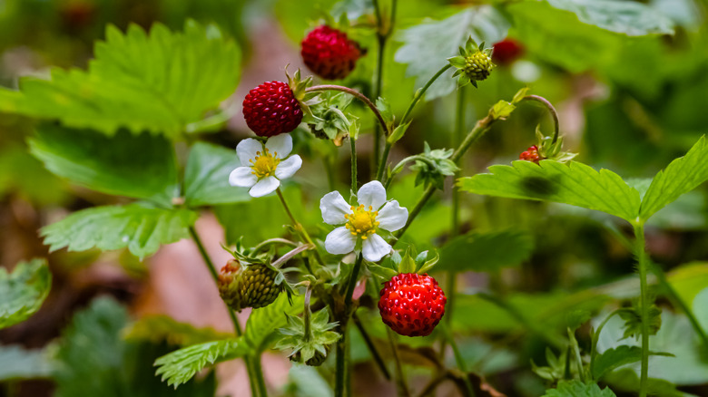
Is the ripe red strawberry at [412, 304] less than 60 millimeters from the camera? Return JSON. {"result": false}
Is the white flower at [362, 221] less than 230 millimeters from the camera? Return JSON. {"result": true}
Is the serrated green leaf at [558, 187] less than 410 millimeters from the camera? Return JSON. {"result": true}
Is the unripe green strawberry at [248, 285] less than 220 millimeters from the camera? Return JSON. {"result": true}
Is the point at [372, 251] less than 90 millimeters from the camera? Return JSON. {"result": false}
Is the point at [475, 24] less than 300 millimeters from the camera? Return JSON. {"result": true}
